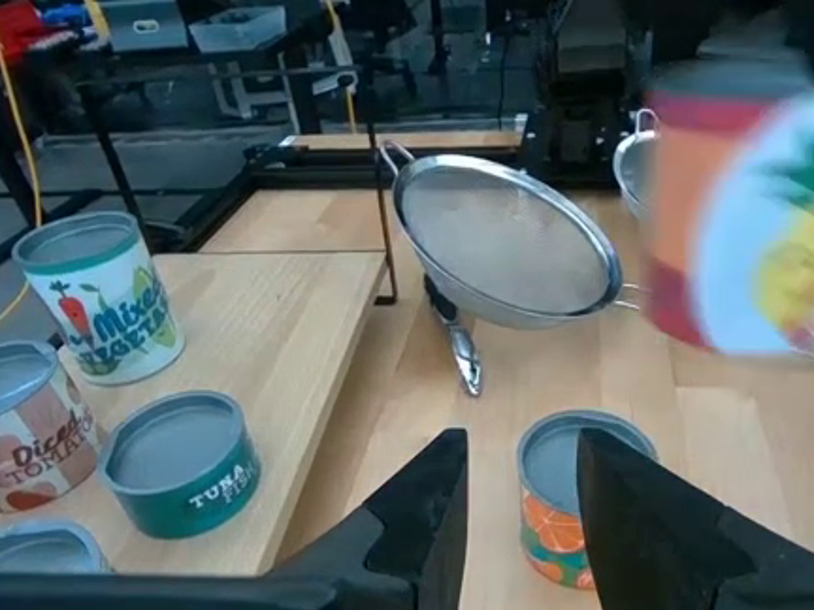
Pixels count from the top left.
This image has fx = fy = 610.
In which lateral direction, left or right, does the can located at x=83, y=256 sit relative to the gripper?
It's left for the can located at x=83, y=256.
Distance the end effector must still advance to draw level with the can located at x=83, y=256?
22.9 centimeters from the fingertips.
